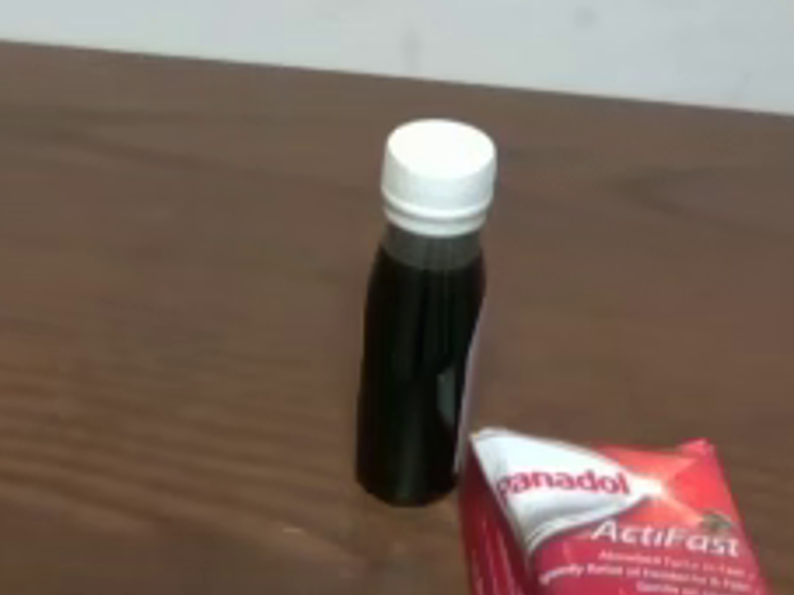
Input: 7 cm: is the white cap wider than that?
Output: no
